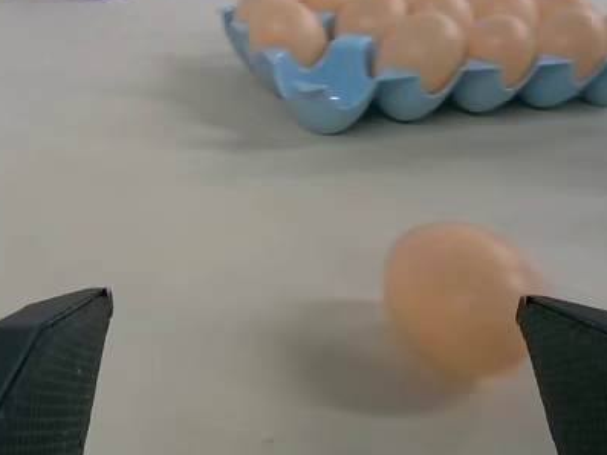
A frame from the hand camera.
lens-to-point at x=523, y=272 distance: 6.3 inches
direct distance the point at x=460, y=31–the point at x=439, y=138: 2.1 inches
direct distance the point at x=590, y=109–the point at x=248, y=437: 12.2 inches
